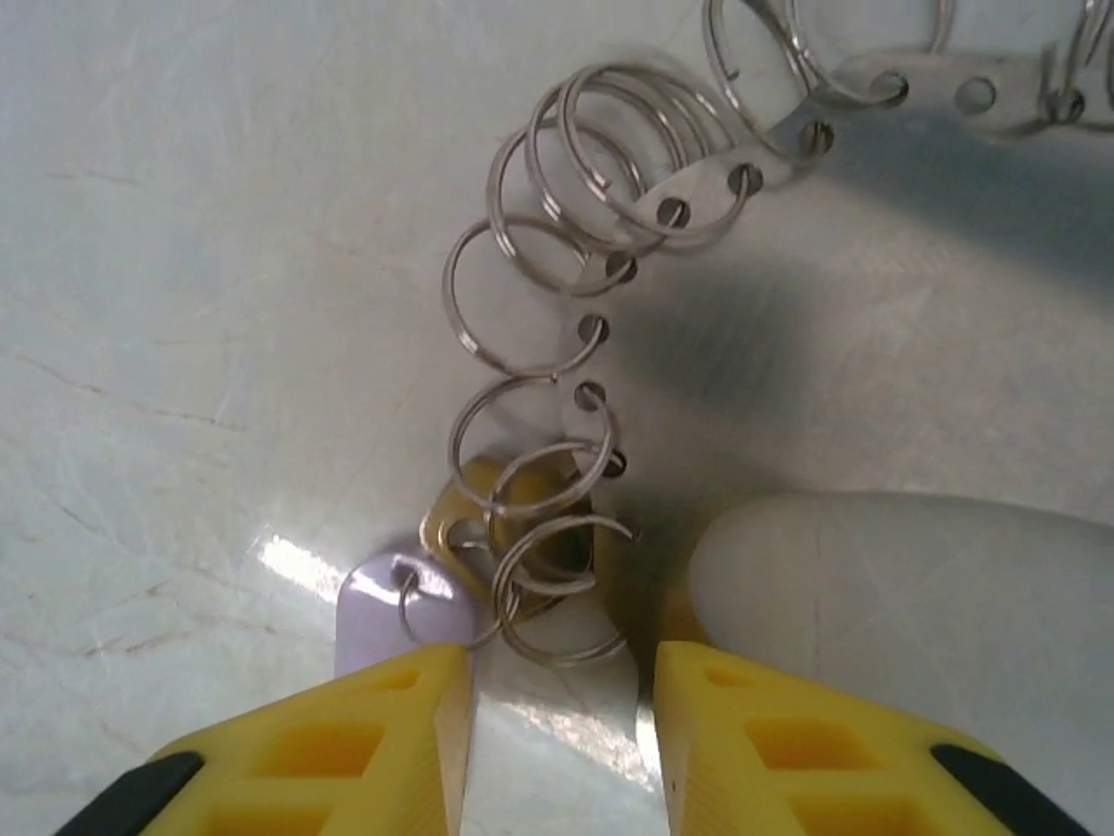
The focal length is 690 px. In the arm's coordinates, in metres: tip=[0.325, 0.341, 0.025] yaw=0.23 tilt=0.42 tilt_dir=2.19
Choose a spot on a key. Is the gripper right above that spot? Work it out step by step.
Key: at (392, 610)
Spot straight below the gripper: (571, 646)
Offset right in the picture ≈ -0.029 m
Offset up in the picture ≈ 0.004 m
Picture right, in the arm's axes = (cos(yaw), sin(yaw)) = (cos(0.23), sin(0.23)) = (0.974, 0.228)
Picture up, in the arm's axes = (-sin(yaw), cos(yaw)) = (-0.228, 0.974)
Move = offset right × picture right + offset up × picture up = -0.029 × (0.974, 0.228) + 0.004 × (-0.228, 0.974) = (-0.029, -0.003) m
Goal = tip + move = (0.325, 0.341) + (-0.029, -0.003) = (0.296, 0.338) m
Distance to move = √((-0.029)² + (-0.003)²) = 0.029 m
Lined up (within 0.02 m)? 0.029 ≥ 0.02, so no
